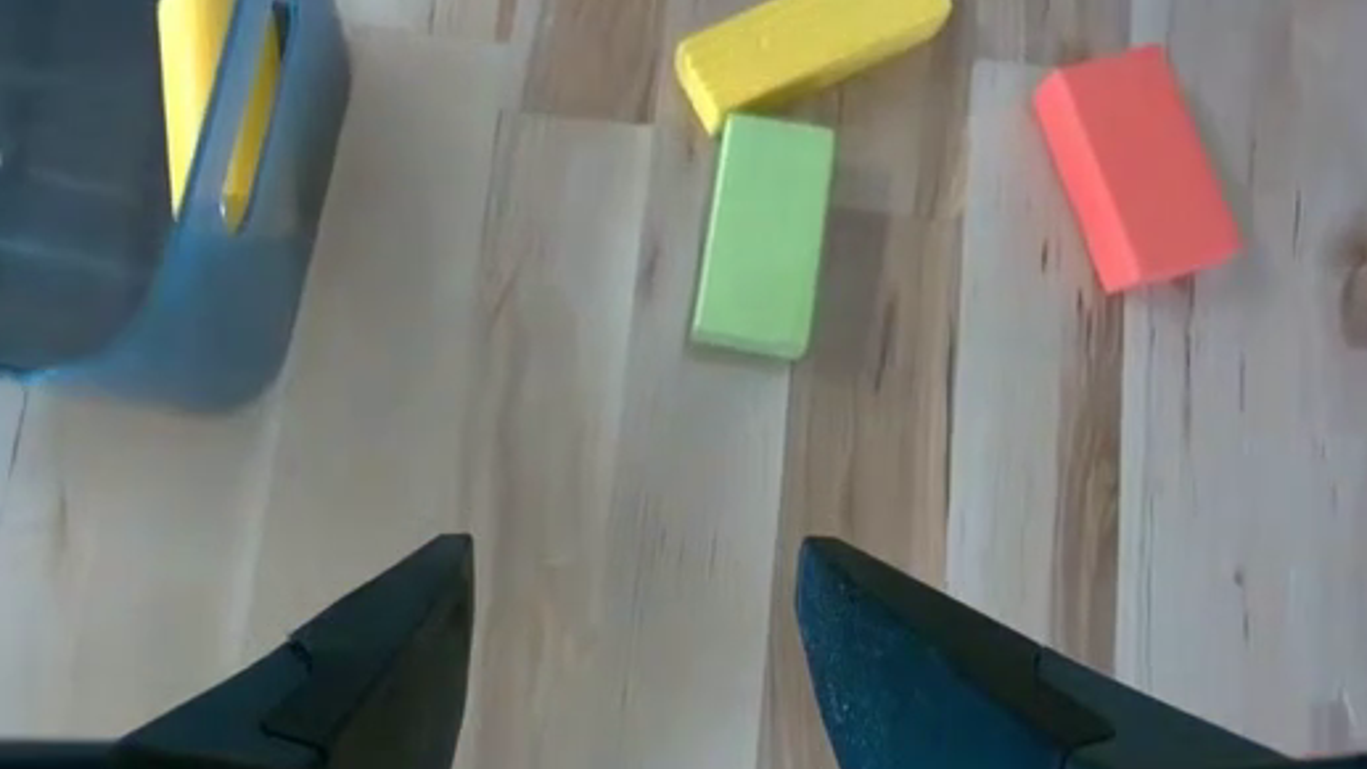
[request] What does the green block seen at (762,252) measure across (cm)?
[reply] 2.8 cm
[request] What would the green block seen at (762,252) measure tip to tip (cm)?
[reply] 6.2 cm
[request] Before I go further, how long is the red block seen at (1127,146) (cm)?
[reply] 6.1 cm
